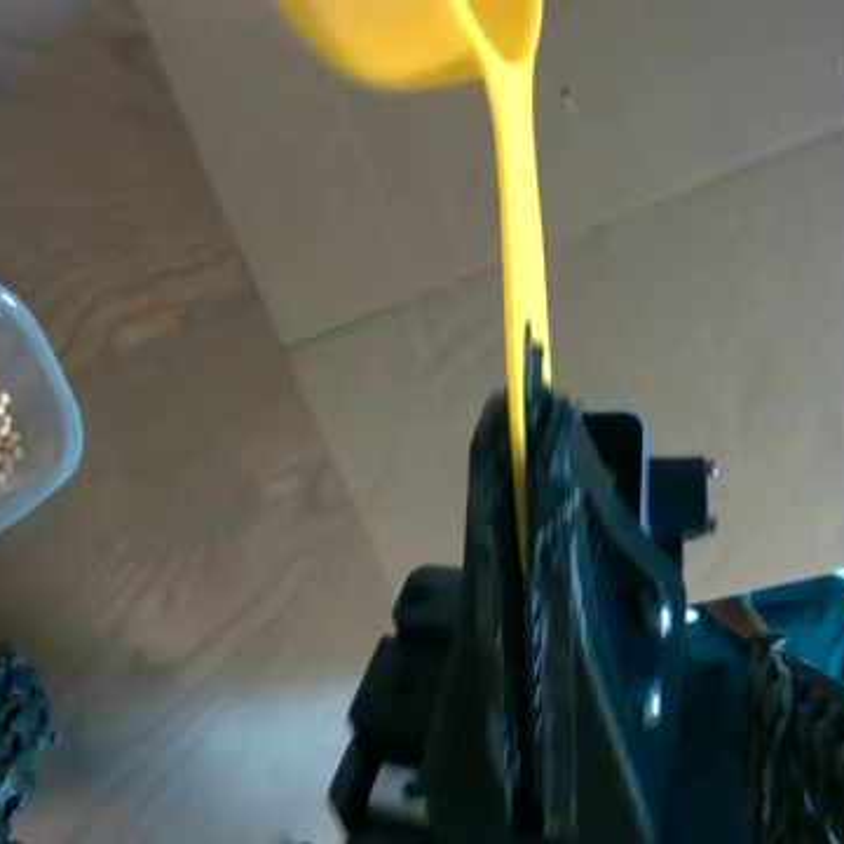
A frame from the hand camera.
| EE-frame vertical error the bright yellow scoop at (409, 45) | 0.073 m up |
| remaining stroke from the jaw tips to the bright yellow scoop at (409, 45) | 0.035 m |
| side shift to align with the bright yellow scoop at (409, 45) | 0.002 m to the right |
